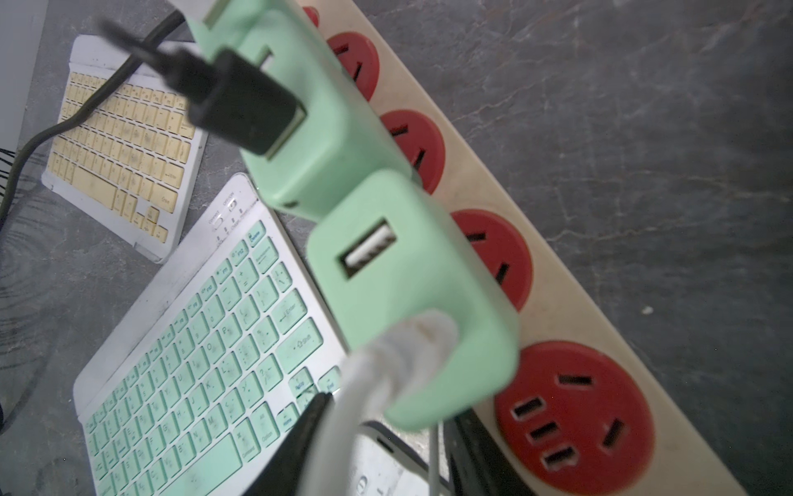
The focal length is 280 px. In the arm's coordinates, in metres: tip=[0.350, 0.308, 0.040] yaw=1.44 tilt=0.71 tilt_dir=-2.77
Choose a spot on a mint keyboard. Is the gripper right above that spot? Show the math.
Mint keyboard: pixel (227, 374)
Spot straight below the gripper: (414, 381)
Error right in the image ≈ -0.114 m
Error up in the image ≈ -0.010 m (measured in the arm's xy plane; from this camera angle, the point appears above the landing spot)
Image right, in the arm's axes = (cos(yaw), sin(yaw)) = (cos(1.44), sin(1.44)) = (0.130, 0.991)
Image up, in the arm's axes = (-sin(yaw), cos(yaw)) = (-0.991, 0.130)
Move = error right × image right + error up × image up = -0.114 × (0.130, 0.991) + (-0.010) × (-0.991, 0.130) = (-0.005, -0.114) m
Goal = tip + move = (0.350, 0.308) + (-0.005, -0.114) = (0.345, 0.194) m
Length of the move = √((-0.005)² + (-0.114)²) = 0.114 m
Lined up (within 0.02 m)? 0.114 ≥ 0.02, so no
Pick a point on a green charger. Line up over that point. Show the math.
Green charger: pixel (337, 145)
Spot straight below the gripper: (414, 381)
Error right in the image ≈ 0.010 m (measured in the arm's xy plane; from this camera angle, the point appears left of the landing spot)
Error up in the image ≈ 0.061 m
Image right, in the arm's axes = (cos(yaw), sin(yaw)) = (cos(1.44), sin(1.44)) = (0.130, 0.991)
Image up, in the arm's axes = (-sin(yaw), cos(yaw)) = (-0.991, 0.130)
Move = error right × image right + error up × image up = 0.010 × (0.130, 0.991) + 0.061 × (-0.991, 0.130) = (-0.059, 0.018) m
Goal = tip + move = (0.350, 0.308) + (-0.059, 0.018) = (0.291, 0.326) m
Length of the move = √((-0.059)² + 0.018²) = 0.062 m
Lined up before moving (within 0.02 m)? 0.062 ≥ 0.02, so no
